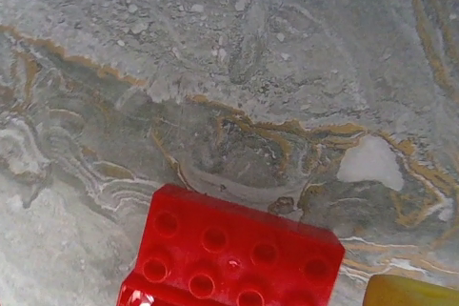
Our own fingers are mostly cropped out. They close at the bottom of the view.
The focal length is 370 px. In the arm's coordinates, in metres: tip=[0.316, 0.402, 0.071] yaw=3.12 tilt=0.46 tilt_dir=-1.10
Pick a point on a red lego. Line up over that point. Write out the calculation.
Red lego: at (230, 279)
Where the gripper would land: (202, 260)
Gap right in the image ≈ 0.008 m
Gap up in the image ≈ -0.007 m
Image right, in the arm's axes = (cos(yaw), sin(yaw)) = (cos(3.12), sin(3.12)) = (-1.000, 0.022)
Image up, in the arm's axes = (-sin(yaw), cos(yaw)) = (-0.022, -1.000)
Move = gap right × image right + gap up × image up = 0.008 × (-1.000, 0.022) + (-0.007) × (-0.022, -1.000) = (-0.008, 0.007) m
Target = tip + move = (0.316, 0.402) + (-0.008, 0.007) = (0.308, 0.409) m
Distance to move = √((-0.008)² + 0.007²) = 0.011 m
Lined up to begin with (within 0.02 m)? 0.011 < 0.02, so yes
